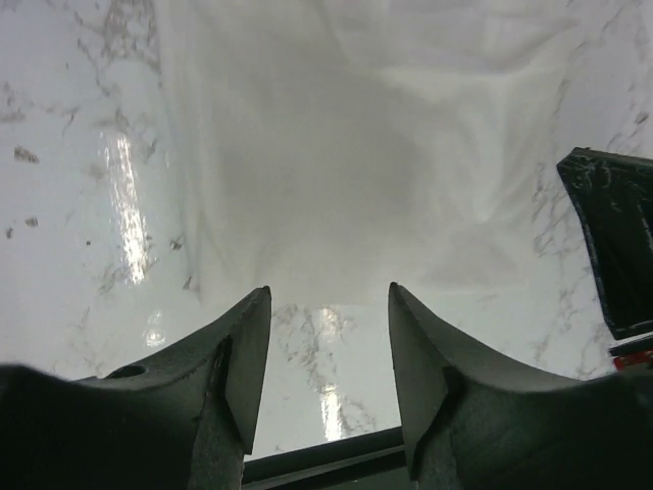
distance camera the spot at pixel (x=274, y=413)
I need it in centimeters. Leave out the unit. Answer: 27.7
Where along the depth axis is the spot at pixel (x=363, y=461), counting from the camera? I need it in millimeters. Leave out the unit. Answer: 313
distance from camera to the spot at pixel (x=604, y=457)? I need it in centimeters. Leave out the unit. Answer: 3.6
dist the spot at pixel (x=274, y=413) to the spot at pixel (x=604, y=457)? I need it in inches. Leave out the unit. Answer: 10.5
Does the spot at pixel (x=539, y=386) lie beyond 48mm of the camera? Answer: Yes.
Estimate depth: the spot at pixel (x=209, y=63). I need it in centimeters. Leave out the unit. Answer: 20.2
